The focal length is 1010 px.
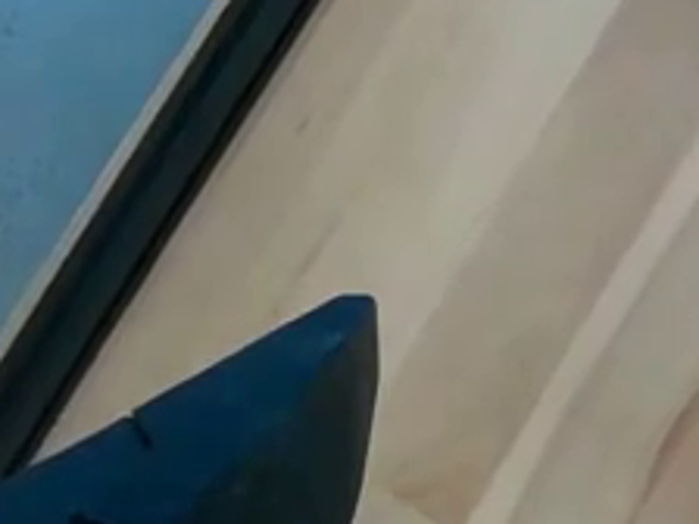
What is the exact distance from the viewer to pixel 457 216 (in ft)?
1.175

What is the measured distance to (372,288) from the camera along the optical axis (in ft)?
1.199

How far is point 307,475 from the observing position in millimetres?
88

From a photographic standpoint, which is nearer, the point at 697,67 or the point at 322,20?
the point at 697,67

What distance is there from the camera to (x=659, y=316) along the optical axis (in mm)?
331

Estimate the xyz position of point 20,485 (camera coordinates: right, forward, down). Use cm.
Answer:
(-2.1, 7.2, 1.4)

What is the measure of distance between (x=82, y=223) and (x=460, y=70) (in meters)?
0.148

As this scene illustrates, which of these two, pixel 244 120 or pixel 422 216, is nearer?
pixel 422 216

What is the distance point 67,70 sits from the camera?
1376mm

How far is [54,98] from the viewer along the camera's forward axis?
4.519ft

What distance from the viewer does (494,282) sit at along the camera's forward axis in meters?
0.351

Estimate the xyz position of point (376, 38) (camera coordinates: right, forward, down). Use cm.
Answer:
(1.0, 37.5, -8.3)

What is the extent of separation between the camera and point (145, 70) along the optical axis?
52.66 inches

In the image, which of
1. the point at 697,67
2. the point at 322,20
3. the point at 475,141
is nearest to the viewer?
the point at 697,67

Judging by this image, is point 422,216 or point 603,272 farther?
point 422,216

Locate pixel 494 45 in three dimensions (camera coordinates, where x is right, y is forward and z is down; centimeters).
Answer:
(5.3, 36.0, -7.9)

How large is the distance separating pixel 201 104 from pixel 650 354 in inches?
7.28

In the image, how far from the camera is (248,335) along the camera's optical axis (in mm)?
379

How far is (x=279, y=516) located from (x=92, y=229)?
322 millimetres

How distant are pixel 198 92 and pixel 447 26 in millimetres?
94

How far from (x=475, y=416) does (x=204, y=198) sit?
129 millimetres

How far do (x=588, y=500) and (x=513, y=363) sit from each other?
0.052 m

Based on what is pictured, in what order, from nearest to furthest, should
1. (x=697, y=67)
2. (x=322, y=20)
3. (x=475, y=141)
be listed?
(x=697, y=67)
(x=475, y=141)
(x=322, y=20)
